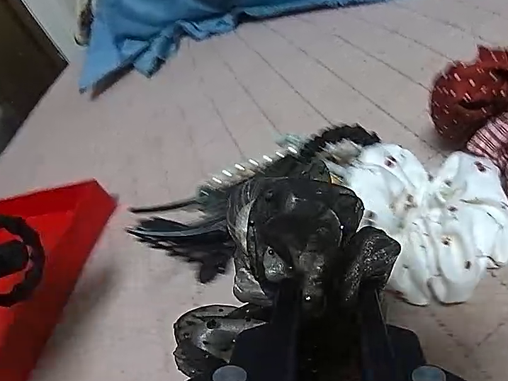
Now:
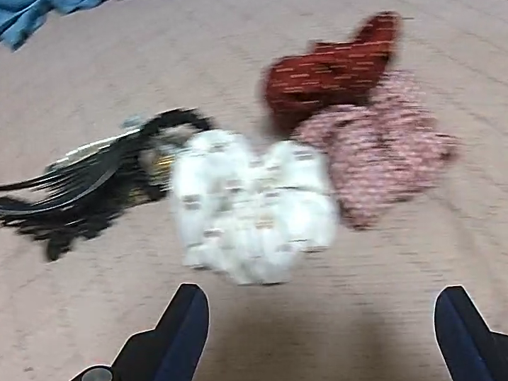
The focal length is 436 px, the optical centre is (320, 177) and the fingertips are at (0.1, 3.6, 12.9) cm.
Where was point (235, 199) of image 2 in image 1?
[413, 215]
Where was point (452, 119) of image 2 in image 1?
out of view
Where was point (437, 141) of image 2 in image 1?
out of view
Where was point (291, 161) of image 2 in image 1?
[470, 173]
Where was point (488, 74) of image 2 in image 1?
out of view
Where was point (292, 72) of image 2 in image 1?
[460, 81]
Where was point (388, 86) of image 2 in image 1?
out of view
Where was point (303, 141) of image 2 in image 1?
[476, 153]
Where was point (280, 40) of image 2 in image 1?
[430, 52]
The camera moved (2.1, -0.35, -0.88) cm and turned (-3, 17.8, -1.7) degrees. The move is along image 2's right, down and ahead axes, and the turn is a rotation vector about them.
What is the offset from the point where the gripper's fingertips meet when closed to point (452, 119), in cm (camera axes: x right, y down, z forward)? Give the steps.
Same point in image 1: out of view, so can't triangulate
Estimated depth: about 25.6 cm
Right of the camera: about 8.0 cm
Down from the camera: about -3.6 cm
From the fingertips = (right, down, depth) - fingertips = (8.0, -3.6, 25.6) - (0.1, 3.6, 12.9) = (7.9, -7.2, 12.7) cm
Would closing now pinch that exact spot? no
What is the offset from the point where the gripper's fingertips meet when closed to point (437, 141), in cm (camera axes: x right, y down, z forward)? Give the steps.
Same point in image 1: out of view, so can't triangulate
Estimated depth: about 21.4 cm
Right of the camera: about 5.9 cm
Down from the camera: about -1.8 cm
From the fingertips = (right, down, depth) - fingertips = (5.9, -1.8, 21.4) - (0.1, 3.6, 12.9) = (5.8, -5.4, 8.5) cm
Would closing now pinch that exact spot? no
